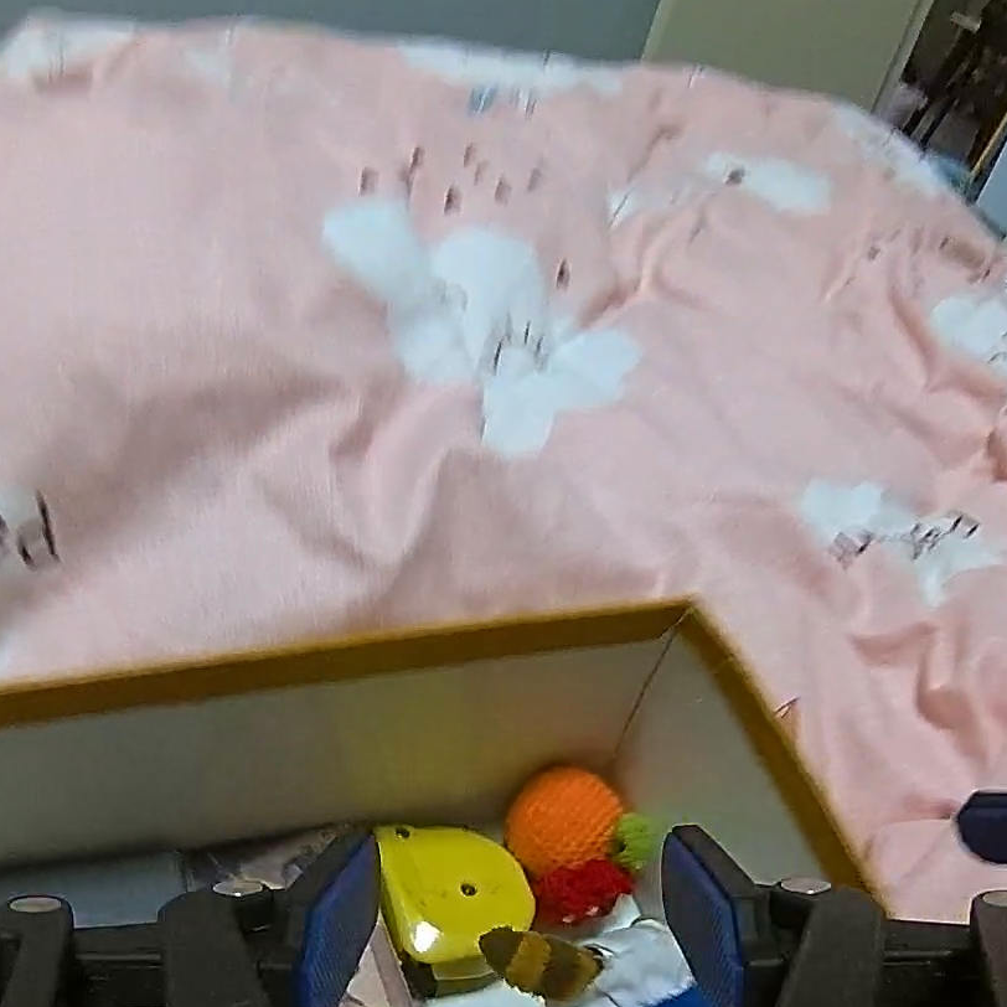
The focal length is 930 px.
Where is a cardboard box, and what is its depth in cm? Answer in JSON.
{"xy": [430, 727], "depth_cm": 27.7}
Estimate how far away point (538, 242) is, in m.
0.54
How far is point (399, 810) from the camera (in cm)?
30.8
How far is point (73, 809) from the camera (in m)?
0.24
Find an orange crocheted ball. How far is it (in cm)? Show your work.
Location: (561, 821)
Opposite edges: (505, 835), (620, 800)
Size in pixels = √((620 - 505)² + (835 - 800)²) = 120 px
Actual size ≈ 4.1 cm
Distance from the camera = focal length × actual size / size in pixels = 930 × 4.1 / 120 = 31.8 cm
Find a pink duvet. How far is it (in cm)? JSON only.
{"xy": [92, 346], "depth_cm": 32.5}
